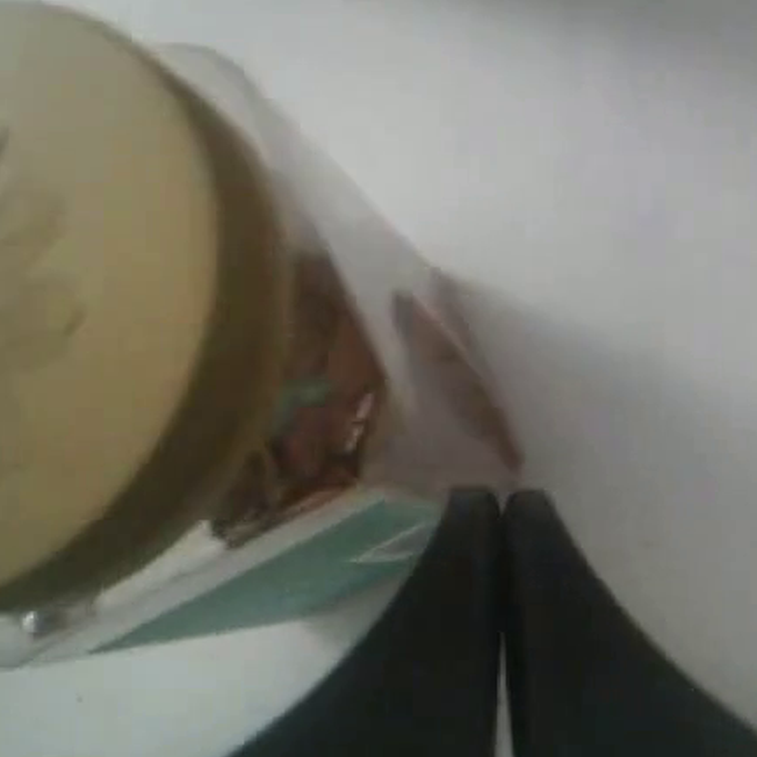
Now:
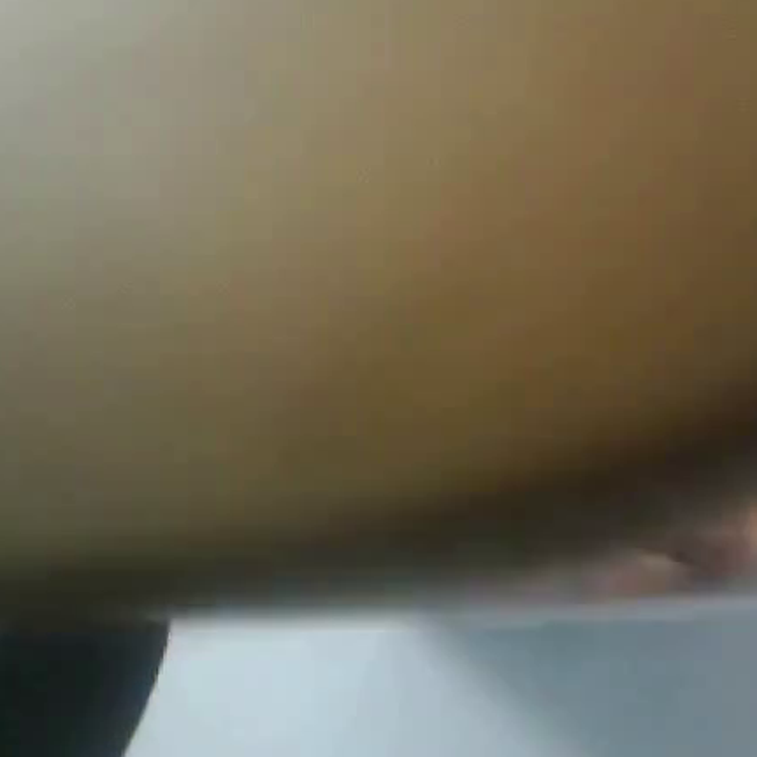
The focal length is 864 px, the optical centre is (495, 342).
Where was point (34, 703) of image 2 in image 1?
on the gripper
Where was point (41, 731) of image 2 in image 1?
on the gripper
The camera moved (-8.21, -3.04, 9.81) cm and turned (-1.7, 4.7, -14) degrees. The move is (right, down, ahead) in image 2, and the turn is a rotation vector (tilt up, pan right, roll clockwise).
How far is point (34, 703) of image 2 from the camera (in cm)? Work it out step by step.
Match in image 1: it moves with the camera, so can't triangulate
Depth ~ 7.4 cm
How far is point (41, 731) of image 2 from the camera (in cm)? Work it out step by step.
Match in image 1: it moves with the camera, so can't triangulate
Depth ~ 7.5 cm
